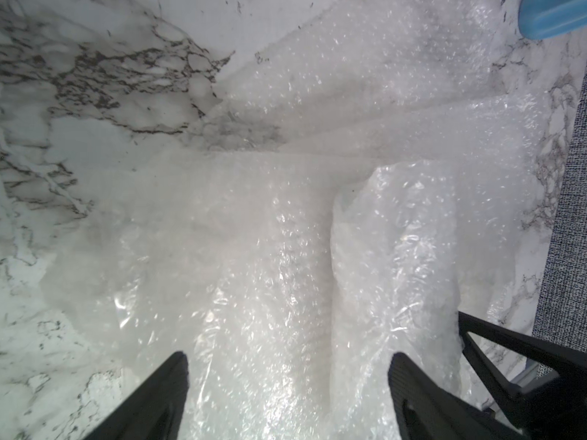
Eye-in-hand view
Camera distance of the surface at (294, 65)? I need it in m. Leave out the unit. 0.167
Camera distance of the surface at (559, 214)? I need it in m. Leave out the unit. 0.505
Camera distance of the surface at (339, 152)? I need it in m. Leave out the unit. 0.195
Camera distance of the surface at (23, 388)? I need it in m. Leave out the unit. 0.120
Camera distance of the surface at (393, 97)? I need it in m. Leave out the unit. 0.216
